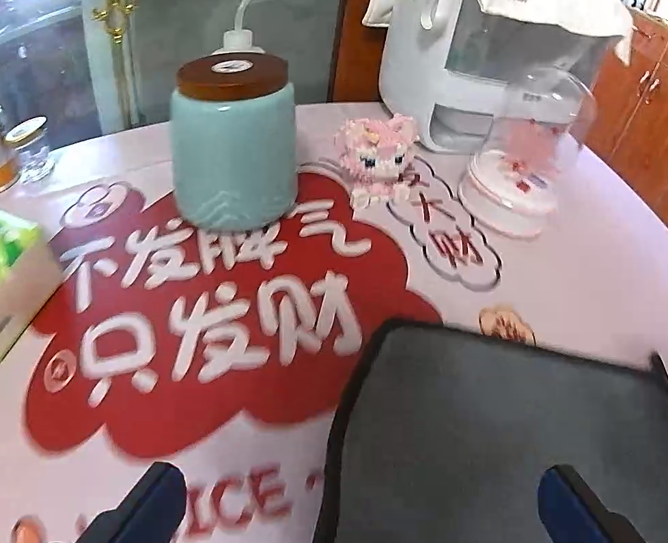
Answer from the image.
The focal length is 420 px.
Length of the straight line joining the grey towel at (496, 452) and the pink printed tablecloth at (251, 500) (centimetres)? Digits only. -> 15.7
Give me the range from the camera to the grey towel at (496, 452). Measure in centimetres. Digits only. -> 23.6
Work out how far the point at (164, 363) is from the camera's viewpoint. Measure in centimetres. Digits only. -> 27.1
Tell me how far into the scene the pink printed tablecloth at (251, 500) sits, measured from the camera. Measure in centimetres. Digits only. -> 21.4
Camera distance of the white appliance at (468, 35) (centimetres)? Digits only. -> 37.6
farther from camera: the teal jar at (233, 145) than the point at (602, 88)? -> No
